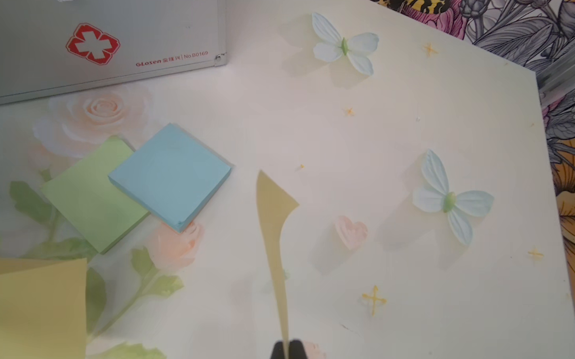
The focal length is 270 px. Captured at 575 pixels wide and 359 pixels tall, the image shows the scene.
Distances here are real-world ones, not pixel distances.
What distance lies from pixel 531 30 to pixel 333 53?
355 mm

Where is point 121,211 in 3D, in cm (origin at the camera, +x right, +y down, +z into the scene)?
(-15.0, 2.8, 24.0)

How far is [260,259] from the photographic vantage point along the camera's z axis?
252mm

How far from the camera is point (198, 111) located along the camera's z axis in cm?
30.0

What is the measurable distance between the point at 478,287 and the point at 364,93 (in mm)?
260

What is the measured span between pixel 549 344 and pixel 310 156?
332mm

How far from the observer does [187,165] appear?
0.843ft

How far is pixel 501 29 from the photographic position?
0.467m

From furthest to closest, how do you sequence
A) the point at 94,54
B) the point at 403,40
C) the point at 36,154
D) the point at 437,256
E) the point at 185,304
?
1. the point at 403,40
2. the point at 437,256
3. the point at 94,54
4. the point at 36,154
5. the point at 185,304

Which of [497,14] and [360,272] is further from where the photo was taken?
[497,14]

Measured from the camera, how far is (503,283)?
30.3 centimetres

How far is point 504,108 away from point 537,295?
0.263 metres

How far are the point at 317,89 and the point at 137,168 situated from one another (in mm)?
230

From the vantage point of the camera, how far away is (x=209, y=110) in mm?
304

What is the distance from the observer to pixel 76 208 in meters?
0.232

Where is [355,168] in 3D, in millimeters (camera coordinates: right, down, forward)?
(81, -10, 318)

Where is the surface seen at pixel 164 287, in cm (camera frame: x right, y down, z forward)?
(-10.6, 8.8, 22.4)

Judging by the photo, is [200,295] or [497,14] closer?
[200,295]

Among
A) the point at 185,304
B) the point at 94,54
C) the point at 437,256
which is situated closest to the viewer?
the point at 185,304

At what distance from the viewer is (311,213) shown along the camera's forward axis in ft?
0.928

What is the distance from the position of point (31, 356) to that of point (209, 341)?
0.113m

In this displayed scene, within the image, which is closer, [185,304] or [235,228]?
[185,304]

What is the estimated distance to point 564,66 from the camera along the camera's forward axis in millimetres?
475
